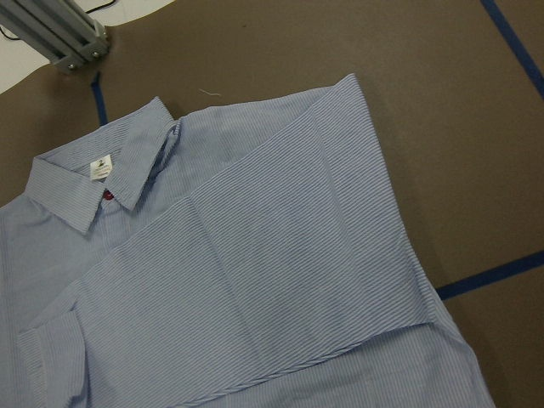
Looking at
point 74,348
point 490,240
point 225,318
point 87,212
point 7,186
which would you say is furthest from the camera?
point 7,186

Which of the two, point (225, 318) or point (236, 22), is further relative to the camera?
point (236, 22)

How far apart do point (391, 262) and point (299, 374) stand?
0.116 meters

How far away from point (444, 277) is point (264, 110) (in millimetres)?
223

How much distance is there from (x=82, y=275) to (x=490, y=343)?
1.216 ft

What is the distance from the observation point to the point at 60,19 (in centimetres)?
40.5

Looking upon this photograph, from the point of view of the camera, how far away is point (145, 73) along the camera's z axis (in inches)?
17.55

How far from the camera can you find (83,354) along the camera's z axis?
0.369 m

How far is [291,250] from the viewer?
13.57 inches

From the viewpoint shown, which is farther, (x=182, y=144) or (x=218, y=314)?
(x=182, y=144)

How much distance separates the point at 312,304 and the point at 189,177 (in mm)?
174

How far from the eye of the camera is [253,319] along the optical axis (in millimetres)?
337

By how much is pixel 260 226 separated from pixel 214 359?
12.1 cm

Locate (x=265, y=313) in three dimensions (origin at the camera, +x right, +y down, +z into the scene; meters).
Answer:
(-0.006, 0.094, 0.336)

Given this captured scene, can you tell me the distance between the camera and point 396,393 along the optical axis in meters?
0.293

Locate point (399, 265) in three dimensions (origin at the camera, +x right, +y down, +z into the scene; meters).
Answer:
(0.098, 0.049, 0.306)

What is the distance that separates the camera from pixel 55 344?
1.250 ft

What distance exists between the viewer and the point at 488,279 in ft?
0.991

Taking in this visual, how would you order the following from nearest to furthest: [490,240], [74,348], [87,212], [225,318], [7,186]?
1. [490,240]
2. [225,318]
3. [74,348]
4. [87,212]
5. [7,186]

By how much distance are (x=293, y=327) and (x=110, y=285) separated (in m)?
0.186

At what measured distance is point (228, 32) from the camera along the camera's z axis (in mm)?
429

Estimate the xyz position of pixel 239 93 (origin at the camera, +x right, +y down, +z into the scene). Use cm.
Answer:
(-3.5, -11.3, 40.6)

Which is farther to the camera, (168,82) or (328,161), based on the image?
(168,82)
